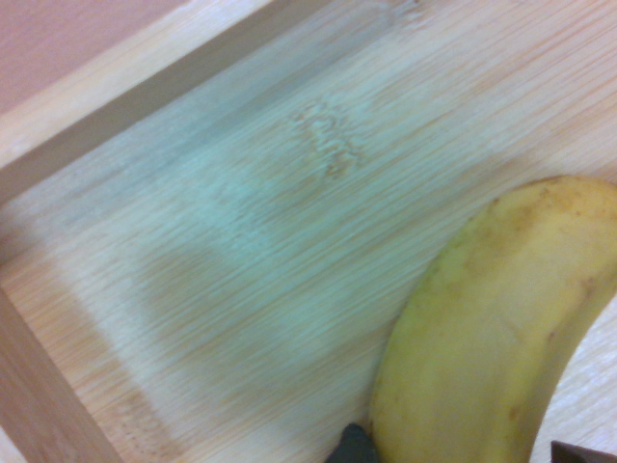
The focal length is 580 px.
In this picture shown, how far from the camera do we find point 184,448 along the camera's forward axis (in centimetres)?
12.4

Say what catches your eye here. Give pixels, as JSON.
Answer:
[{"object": "banana", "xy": [493, 328]}]

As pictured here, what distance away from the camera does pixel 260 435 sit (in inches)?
4.88

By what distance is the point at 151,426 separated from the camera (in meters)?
0.123
